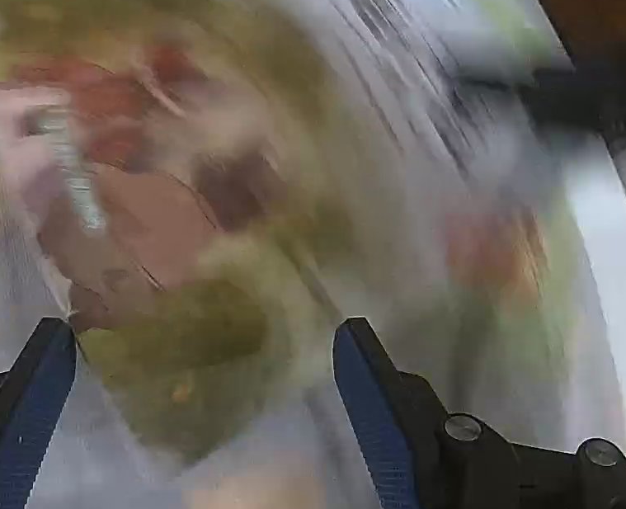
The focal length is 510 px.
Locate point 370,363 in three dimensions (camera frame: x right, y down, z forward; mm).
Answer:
(12, 22, 99)

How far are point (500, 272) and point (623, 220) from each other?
203mm

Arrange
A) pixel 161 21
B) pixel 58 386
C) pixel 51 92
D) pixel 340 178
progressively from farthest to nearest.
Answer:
pixel 340 178
pixel 161 21
pixel 51 92
pixel 58 386

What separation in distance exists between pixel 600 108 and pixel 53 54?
0.232m

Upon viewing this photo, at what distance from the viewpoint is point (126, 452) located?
12.5cm

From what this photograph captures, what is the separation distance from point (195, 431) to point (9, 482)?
0.240 feet

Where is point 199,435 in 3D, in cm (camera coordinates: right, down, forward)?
(-3.0, 5.3, 13.6)

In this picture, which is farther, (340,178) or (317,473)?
(340,178)

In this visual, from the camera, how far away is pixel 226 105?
159 millimetres

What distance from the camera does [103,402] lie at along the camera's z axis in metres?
0.125

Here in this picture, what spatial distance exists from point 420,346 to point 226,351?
3.01 inches

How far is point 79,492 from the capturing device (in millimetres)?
116

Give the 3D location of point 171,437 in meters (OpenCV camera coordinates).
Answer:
(-0.037, 0.052, 0.132)

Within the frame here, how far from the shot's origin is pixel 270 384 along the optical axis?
0.150m

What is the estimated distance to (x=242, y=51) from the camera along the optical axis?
0.168 metres

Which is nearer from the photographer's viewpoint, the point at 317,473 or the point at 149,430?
the point at 149,430

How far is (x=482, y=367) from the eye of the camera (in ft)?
0.657

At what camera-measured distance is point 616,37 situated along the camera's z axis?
1.154 ft

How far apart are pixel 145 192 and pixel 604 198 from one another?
32.0 cm

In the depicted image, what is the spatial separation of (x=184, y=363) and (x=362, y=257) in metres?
0.072

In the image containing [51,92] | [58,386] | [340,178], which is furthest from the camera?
[340,178]

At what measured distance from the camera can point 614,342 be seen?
0.278 m

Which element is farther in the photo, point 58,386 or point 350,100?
point 350,100
